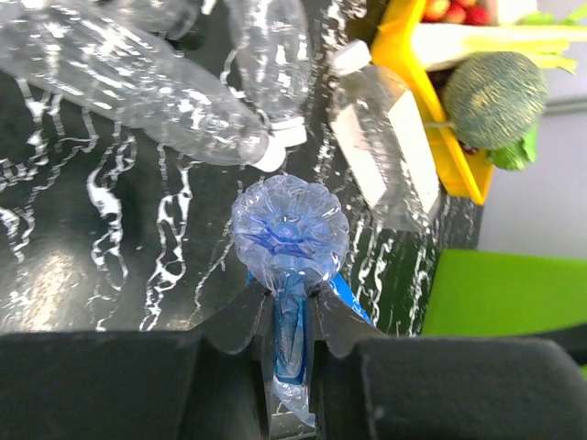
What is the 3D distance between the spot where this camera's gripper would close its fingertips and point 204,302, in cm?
19.6

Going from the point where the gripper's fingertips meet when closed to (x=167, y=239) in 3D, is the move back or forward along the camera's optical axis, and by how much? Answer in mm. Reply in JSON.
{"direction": "forward", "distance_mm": 143}

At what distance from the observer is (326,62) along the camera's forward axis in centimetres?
40.9

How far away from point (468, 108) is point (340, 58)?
0.601ft

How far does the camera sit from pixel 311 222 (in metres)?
0.146

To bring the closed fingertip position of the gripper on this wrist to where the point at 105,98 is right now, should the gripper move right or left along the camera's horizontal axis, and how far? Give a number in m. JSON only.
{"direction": "left", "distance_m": 0.111}

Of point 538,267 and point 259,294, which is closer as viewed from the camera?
point 259,294

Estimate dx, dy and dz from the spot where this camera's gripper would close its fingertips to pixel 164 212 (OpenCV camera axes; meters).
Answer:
(-0.103, -0.028, 0.139)

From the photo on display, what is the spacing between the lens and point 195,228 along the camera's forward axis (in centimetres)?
30.9

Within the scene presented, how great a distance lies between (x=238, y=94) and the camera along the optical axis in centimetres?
32.9

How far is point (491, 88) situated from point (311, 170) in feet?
0.760

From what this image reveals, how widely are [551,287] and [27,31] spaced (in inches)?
26.08

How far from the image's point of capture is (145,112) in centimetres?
22.3

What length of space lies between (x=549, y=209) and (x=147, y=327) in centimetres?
87.4

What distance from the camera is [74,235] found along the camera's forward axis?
0.244 metres

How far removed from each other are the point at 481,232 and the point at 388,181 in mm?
535

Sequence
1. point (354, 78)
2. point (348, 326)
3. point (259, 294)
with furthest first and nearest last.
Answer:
point (354, 78) > point (259, 294) > point (348, 326)

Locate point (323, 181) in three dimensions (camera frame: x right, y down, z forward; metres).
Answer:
(0.033, -0.049, 0.421)

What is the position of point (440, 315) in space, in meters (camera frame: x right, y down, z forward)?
(0.259, 0.164, 0.633)

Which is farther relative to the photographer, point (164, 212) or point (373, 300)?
point (373, 300)

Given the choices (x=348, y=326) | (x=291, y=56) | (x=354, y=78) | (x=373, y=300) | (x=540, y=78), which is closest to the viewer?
(x=348, y=326)

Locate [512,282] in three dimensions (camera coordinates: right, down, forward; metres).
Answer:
(0.352, 0.096, 0.574)

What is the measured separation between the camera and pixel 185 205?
30.1 cm

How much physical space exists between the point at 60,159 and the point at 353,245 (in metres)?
0.342

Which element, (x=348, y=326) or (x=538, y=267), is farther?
(x=538, y=267)

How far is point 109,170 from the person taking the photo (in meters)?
0.256

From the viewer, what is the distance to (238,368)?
0.063m
